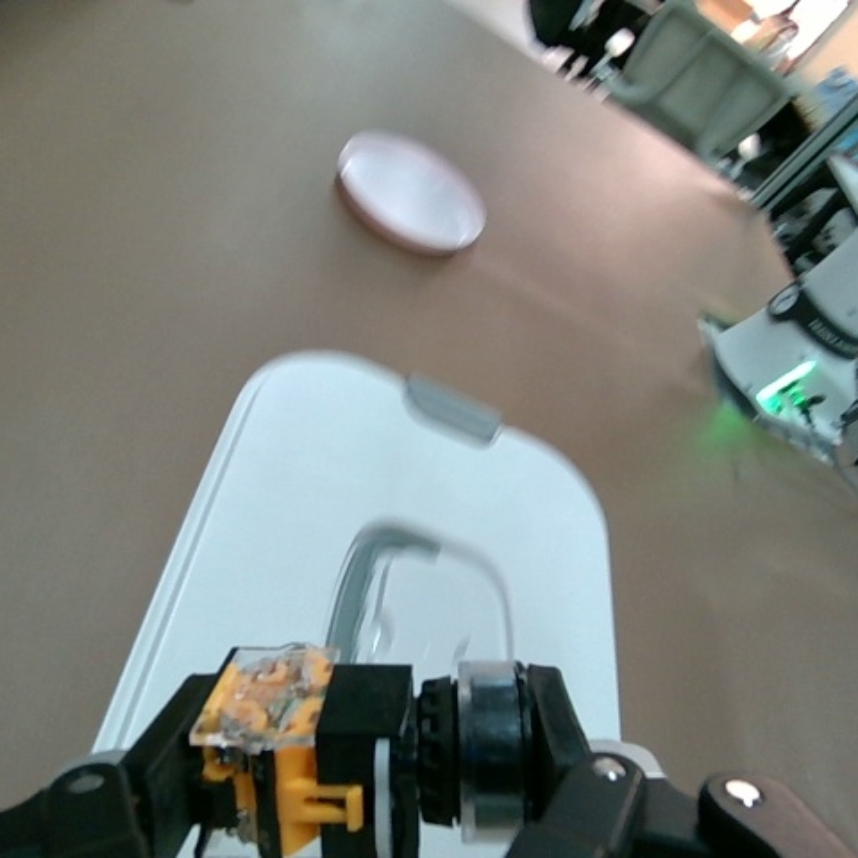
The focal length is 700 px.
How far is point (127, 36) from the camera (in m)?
0.775
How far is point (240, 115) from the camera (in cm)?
78.4
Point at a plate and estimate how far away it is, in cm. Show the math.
Position in the image: (401, 186)
Edges: (342, 153), (478, 235)
Apparent size = √((478 - 342)² + (235 - 153)²) = 159 px
True size ≈ 18.5 cm
Distance = focal length × true size / apparent size = 700 × 18.5 / 159 = 81.4 cm
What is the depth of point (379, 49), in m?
1.067
